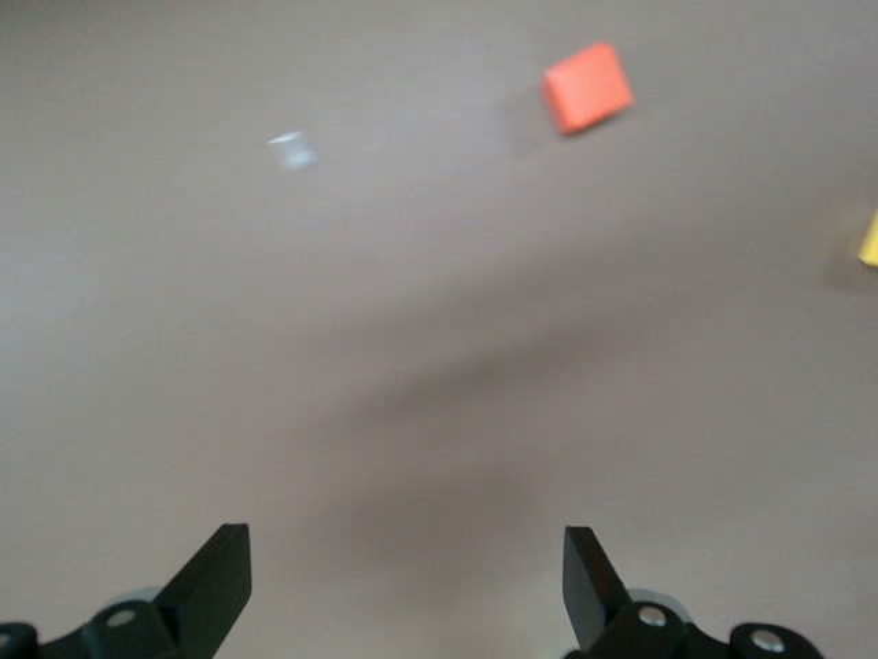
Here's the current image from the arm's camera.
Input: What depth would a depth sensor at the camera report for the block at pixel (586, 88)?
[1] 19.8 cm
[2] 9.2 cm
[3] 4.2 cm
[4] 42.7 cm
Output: 4
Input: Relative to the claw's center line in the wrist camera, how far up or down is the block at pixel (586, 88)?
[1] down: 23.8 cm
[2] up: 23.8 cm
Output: 2
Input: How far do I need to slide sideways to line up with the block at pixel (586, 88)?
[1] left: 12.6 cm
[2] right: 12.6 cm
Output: 2
